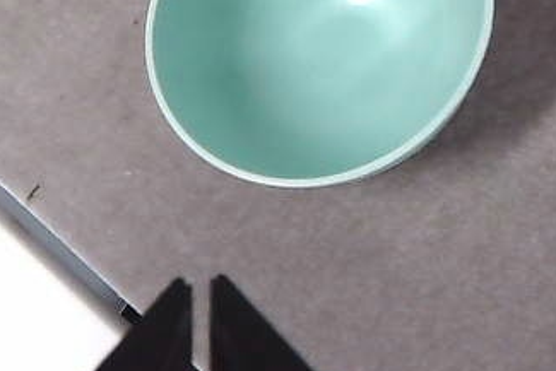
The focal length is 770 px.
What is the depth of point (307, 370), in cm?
9.1
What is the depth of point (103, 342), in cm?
31.2
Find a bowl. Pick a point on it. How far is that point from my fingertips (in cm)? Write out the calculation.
Where the fingertips would meet: at (202, 302), depth ≈ 12.3 cm
Bowl: at (320, 17), depth ≈ 31.1 cm
Ahead = object depth - fingertip depth = 31.1 - 12.3 = 18.8 cm
Right of the fingertips ≈ 4.9 cm
Down from the fingertips ≈ -7.0 cm
Straight-line distance = sqrt(ahead^2 + right^2 + down^2) = sqrt(18.8^2 + 4.9^2 + (-7.0)^2) = 20.7 cm
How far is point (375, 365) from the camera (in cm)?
27.2
